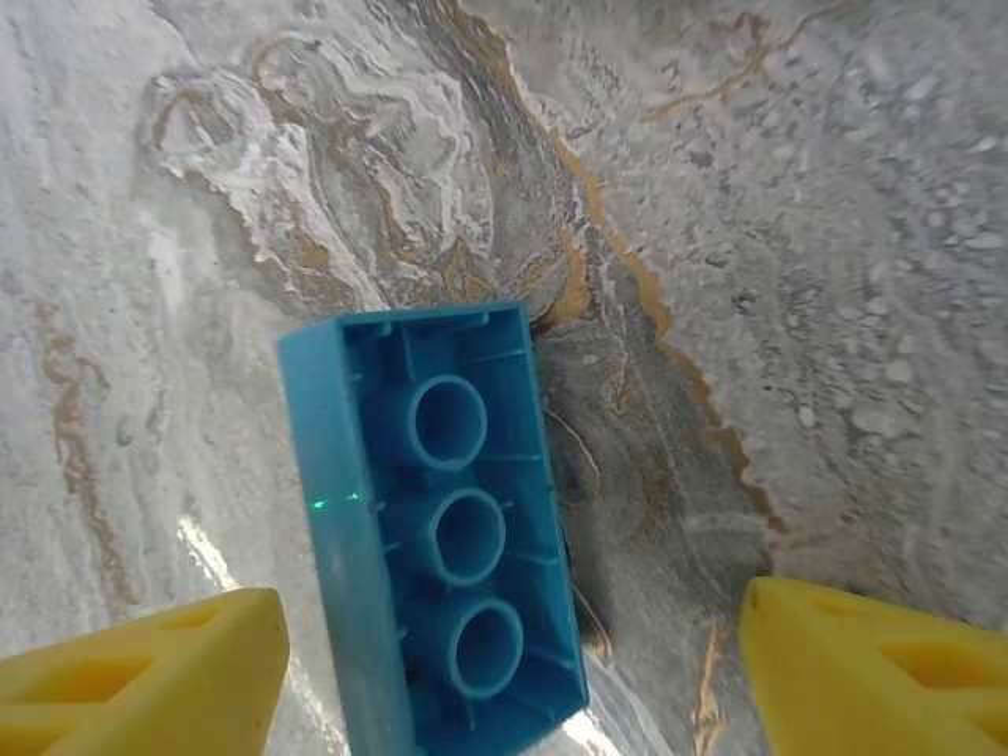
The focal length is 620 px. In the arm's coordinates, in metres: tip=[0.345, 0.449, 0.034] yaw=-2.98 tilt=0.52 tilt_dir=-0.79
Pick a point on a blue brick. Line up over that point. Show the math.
Blue brick: pixel (421, 599)
Spot straight below the gripper: (513, 611)
Gap right in the picture ≈ -0.008 m
Gap up in the picture ≈ 0.005 m
Picture right, in the arm's axes = (cos(yaw), sin(yaw)) = (cos(-2.98), sin(-2.98)) = (-0.987, -0.161)
Picture up, in the arm's axes = (-sin(yaw), cos(yaw)) = (0.161, -0.987)
Move = gap right × picture right + gap up × picture up = -0.008 × (-0.987, -0.161) + 0.005 × (0.161, -0.987) = (0.009, -0.004) m
New position = tip + move = (0.345, 0.449) + (0.009, -0.004) = (0.354, 0.445) m
Distance to move = √(0.009² + (-0.004)²) = 0.010 m
Lined up before moving (within 0.02 m)? 0.010 < 0.02, so yes
